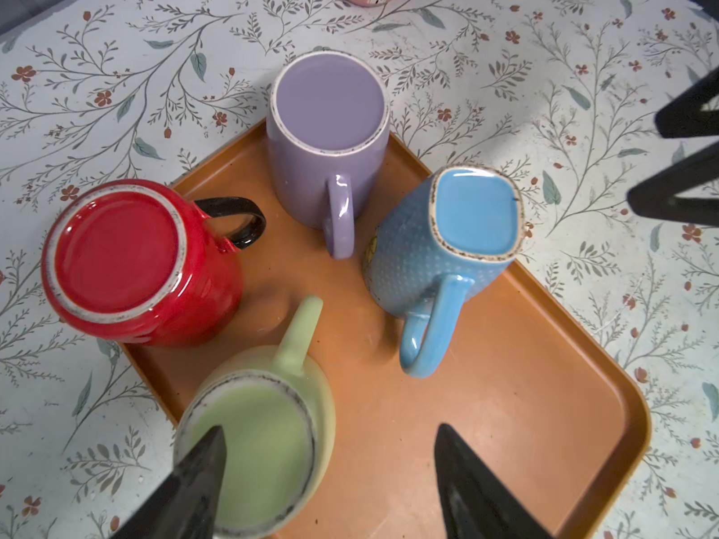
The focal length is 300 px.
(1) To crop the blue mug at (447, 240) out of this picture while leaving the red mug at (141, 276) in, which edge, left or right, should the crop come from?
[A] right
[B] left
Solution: [A]
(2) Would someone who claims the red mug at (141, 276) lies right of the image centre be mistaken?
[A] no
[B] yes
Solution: [B]
